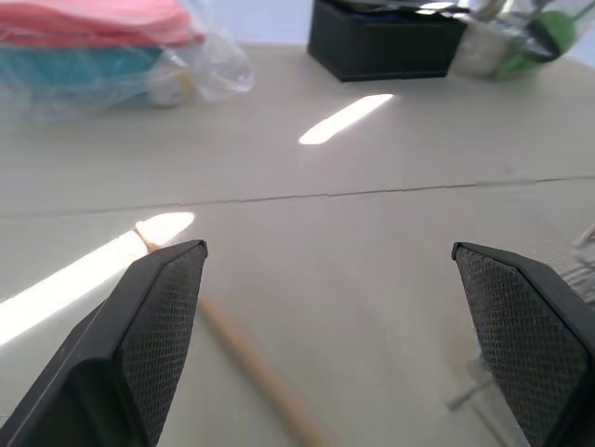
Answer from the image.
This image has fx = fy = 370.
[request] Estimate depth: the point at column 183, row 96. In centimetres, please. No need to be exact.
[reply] 38 centimetres
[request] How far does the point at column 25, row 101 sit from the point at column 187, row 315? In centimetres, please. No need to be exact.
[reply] 37 centimetres
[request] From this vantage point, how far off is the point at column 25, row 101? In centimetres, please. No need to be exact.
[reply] 35 centimetres
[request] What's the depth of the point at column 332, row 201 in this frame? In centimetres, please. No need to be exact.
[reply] 31 centimetres
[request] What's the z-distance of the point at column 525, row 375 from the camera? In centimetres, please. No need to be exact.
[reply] 7 centimetres
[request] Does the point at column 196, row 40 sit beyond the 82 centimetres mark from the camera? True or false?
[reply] False
